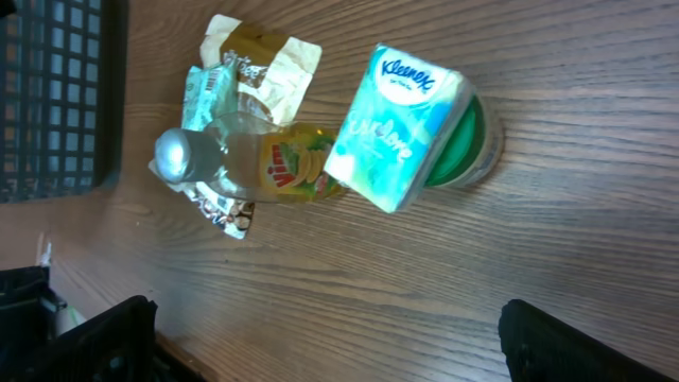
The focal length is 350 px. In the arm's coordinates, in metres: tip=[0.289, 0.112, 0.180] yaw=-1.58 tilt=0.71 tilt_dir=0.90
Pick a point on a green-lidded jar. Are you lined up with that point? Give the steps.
Green-lidded jar: pixel (468, 159)
Where the gripper would land if it went straight down: (481, 234)
Gap right in the image ≈ 0.007 m (measured in the arm's xy plane; from this camera angle, the point appears left of the landing spot)
Gap up in the image ≈ 0.050 m
Image right, in the arm's axes = (cos(yaw), sin(yaw)) = (cos(-1.58), sin(-1.58)) = (-0.009, -1.000)
Image up, in the arm's axes = (-sin(yaw), cos(yaw)) = (1.000, -0.009)
Move = gap right * image right + gap up * image up = 0.007 * (-0.009, -1.000) + 0.050 * (1.000, -0.009) = (0.050, -0.007) m
Goal = tip + move = (0.289, 0.112) + (0.050, -0.007) = (0.339, 0.105) m
Length of the move = sqrt(0.050^2 + (-0.007)^2) = 0.050 m
Lined up (within 0.02 m)? 0.050 >= 0.02, so no
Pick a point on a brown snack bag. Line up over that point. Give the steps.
Brown snack bag: pixel (279, 58)
Where the gripper would land if it went straight down: (481, 234)
Gap right in the image ≈ -0.191 m
Gap up in the image ≈ 0.161 m
Image right, in the arm's axes = (cos(yaw), sin(yaw)) = (cos(-1.58), sin(-1.58)) = (-0.009, -1.000)
Image up, in the arm's axes = (-sin(yaw), cos(yaw)) = (1.000, -0.009)
Move = gap right * image right + gap up * image up = -0.191 * (-0.009, -1.000) + 0.161 * (1.000, -0.009) = (0.163, 0.190) m
Goal = tip + move = (0.289, 0.112) + (0.163, 0.190) = (0.452, 0.302) m
Length of the move = sqrt(0.163^2 + 0.190^2) = 0.250 m
Lined up already (within 0.02 m)? 0.250 >= 0.02, so no
